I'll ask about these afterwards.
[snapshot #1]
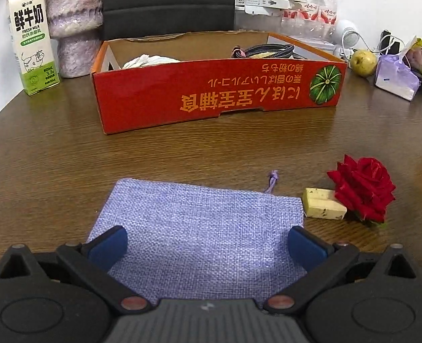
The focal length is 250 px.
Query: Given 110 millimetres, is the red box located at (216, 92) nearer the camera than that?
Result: no
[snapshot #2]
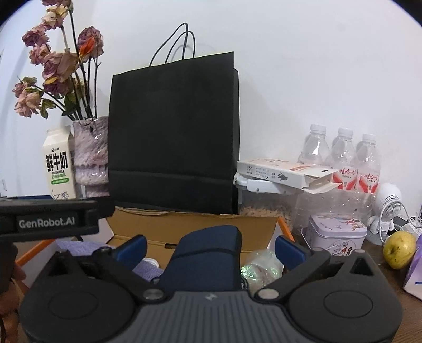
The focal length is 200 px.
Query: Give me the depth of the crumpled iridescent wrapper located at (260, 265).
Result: 206 millimetres
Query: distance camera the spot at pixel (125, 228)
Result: 336 millimetres
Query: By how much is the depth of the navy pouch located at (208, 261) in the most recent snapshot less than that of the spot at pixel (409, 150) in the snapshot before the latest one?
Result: 145 millimetres
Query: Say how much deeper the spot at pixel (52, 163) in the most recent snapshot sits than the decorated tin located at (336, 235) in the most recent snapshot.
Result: 75 millimetres
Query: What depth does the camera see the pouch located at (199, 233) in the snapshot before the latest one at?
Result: 156 millimetres
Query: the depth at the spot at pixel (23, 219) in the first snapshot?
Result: 160 millimetres
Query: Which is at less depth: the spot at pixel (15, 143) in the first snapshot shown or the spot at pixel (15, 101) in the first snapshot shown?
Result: the spot at pixel (15, 143) in the first snapshot shown
